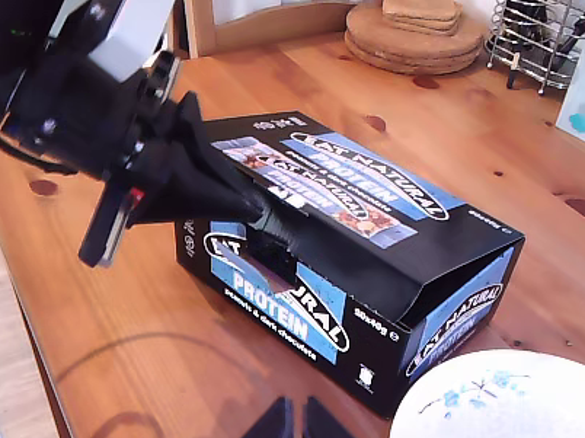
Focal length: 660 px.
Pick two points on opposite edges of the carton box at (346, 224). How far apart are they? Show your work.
Real span: about 16.4 cm
Endpoints: (282, 341), (383, 158)
Span in pixels = sqrt((383 - 282)^2 + (341 - 158)^2) = 209 px
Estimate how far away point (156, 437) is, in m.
0.43
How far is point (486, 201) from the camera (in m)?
0.65
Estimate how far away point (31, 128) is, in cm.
34.4
